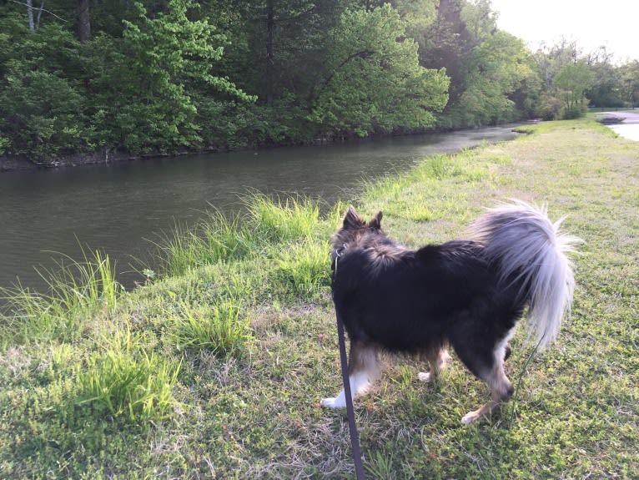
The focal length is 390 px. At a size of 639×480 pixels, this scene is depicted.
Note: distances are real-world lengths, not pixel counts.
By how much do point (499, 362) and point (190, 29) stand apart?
19.6 meters

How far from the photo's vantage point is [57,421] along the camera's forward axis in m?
2.16

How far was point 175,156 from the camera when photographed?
19.9 metres

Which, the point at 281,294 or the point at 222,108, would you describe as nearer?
the point at 281,294

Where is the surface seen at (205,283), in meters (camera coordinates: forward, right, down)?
(4.04, -1.18, 0.45)

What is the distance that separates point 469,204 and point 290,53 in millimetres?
21926

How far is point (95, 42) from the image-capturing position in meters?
18.4

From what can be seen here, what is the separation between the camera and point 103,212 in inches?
359

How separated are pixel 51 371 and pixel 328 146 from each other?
23156mm

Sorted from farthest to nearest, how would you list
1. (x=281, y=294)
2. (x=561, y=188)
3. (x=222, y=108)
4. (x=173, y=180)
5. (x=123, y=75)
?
(x=222, y=108)
(x=123, y=75)
(x=173, y=180)
(x=561, y=188)
(x=281, y=294)

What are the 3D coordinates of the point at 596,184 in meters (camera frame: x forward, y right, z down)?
(8.01, 5.68, -1.15)

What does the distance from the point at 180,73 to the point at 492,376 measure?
21.6 m

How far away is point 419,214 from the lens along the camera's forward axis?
6.16 meters

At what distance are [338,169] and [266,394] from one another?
13066 millimetres

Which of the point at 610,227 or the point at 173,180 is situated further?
the point at 173,180

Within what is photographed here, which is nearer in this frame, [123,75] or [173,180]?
[173,180]

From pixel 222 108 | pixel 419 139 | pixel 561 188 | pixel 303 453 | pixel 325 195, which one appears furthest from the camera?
pixel 419 139

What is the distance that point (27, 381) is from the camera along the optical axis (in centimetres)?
250

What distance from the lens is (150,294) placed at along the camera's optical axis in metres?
4.02

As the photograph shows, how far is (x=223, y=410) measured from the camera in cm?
241

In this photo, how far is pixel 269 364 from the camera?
2779mm

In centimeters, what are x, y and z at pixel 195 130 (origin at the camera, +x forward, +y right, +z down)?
(2100, -666, -587)

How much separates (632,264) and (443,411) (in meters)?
3.13
